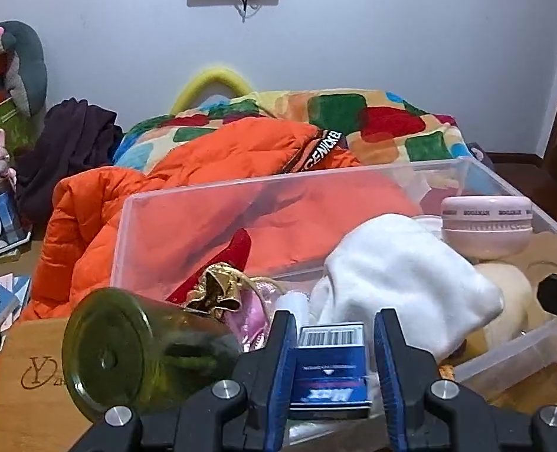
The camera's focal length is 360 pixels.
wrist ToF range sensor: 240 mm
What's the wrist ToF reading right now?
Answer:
240 mm
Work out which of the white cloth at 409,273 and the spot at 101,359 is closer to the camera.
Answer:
the spot at 101,359
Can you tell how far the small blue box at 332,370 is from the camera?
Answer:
11.1 cm
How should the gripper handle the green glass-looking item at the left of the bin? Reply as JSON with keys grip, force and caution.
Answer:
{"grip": "close around the curved sides", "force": "gentle but firm", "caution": "looks like smooth glass, so it may slip or break"}
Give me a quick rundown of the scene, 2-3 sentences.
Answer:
A clear plastic bin holding mixed items sits on a brown surface, with black gripper fingers in front of it. Behind the bin are a bright orange puffy jacket and a multicolored patterned fabric, against a plain pale wall.
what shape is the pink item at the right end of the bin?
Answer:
It's a short, rounded cylinder, like a thick disc.
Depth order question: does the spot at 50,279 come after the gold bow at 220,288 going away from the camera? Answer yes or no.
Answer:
yes
